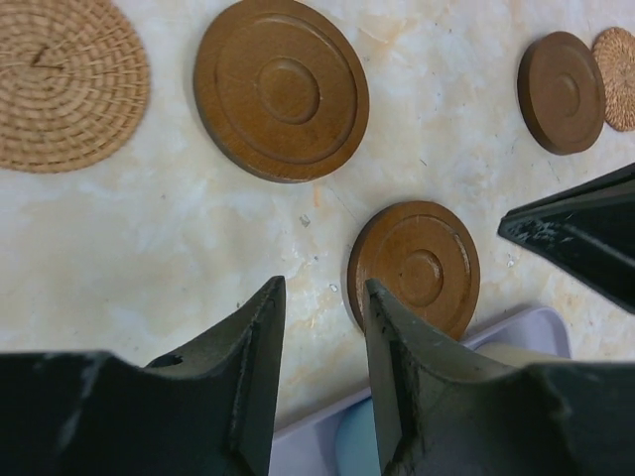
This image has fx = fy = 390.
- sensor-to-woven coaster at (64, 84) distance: 18.3 centimeters
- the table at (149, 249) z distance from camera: 20.2 centimeters
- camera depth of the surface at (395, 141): 27.3 centimeters
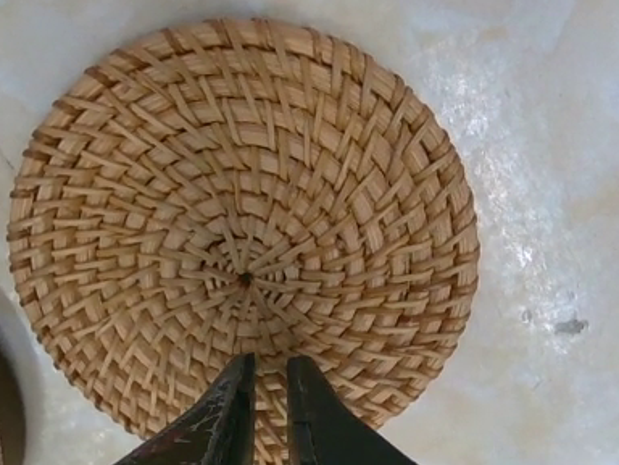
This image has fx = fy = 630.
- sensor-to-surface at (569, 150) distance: 14.1 centimeters
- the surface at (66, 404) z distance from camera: 15.9 centimeters
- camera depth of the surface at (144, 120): 13.6 centimeters
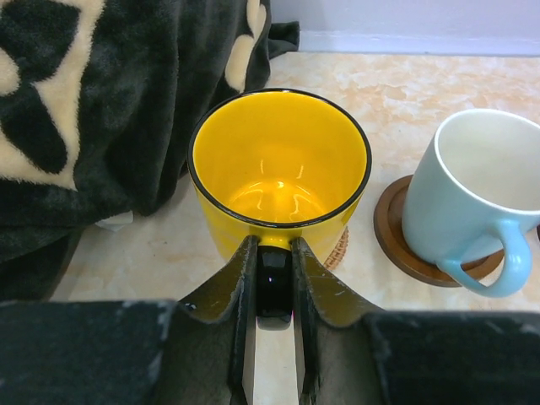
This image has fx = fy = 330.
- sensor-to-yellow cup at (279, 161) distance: 20.7 centimeters
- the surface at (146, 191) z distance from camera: 26.4 centimeters
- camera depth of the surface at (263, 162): 20.6 centimeters
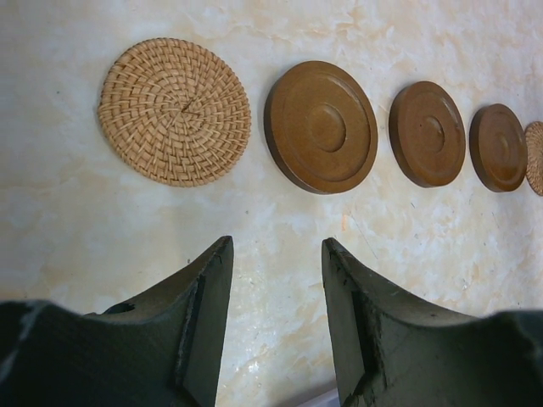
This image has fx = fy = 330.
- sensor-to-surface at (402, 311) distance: 7.0 centimeters
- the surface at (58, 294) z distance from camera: 18.0 centimeters
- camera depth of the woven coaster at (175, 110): 21.3 centimeters
